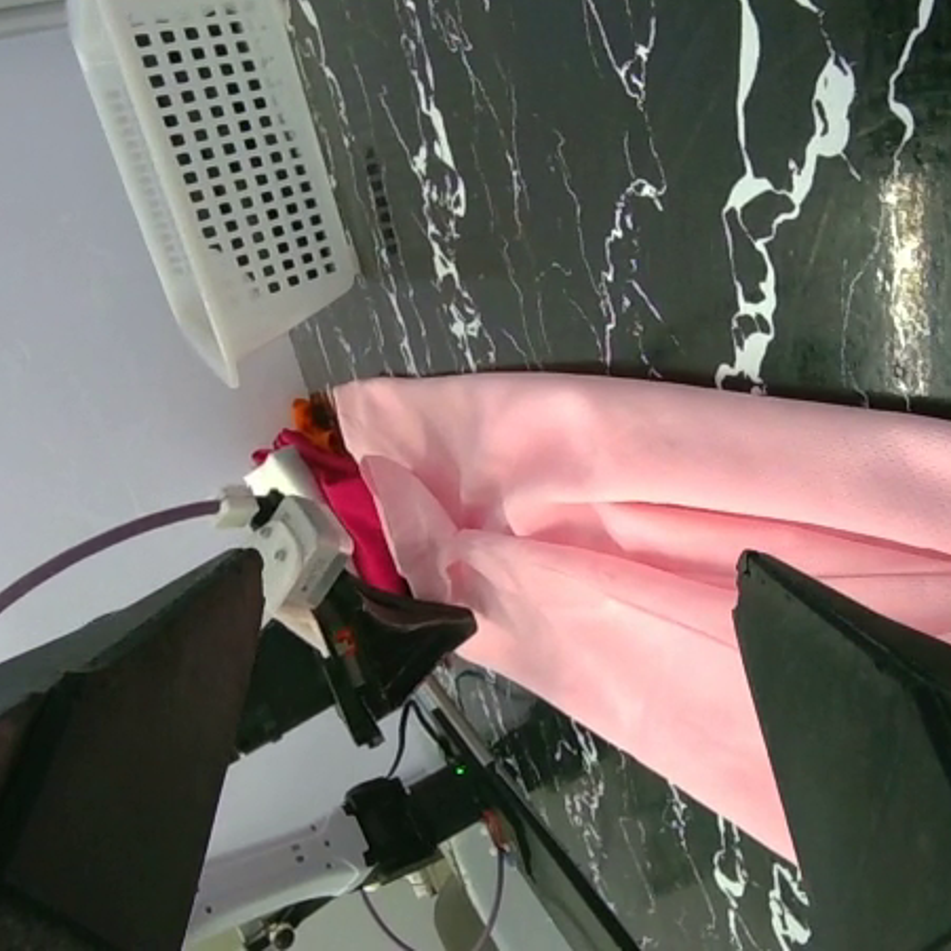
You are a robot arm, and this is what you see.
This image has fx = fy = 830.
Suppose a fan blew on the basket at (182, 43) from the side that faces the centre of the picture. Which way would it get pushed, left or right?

left

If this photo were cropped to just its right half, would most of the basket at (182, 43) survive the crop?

no

